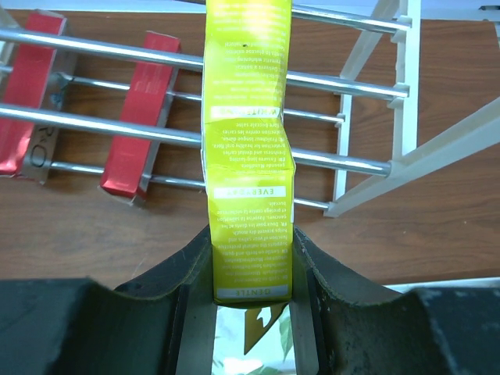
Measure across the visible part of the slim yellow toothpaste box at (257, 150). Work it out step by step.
True span ≈ 3.3 cm
Edge pixels: (201, 152), (290, 150)
Span in the image = √((290 - 201)² + (152 - 150)²) = 89 px
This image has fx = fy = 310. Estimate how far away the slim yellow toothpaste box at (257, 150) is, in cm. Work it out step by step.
Distance = focal length · true span / span in the image = 310 · 3.3 / 89 = 11.5 cm
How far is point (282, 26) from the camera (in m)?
0.11
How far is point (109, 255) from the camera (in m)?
0.37
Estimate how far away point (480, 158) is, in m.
0.43
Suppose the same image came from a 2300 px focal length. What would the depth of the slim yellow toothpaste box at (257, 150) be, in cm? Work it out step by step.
Distance = focal length · true span / span in the image = 2300 · 3.3 / 89 = 85.3 cm
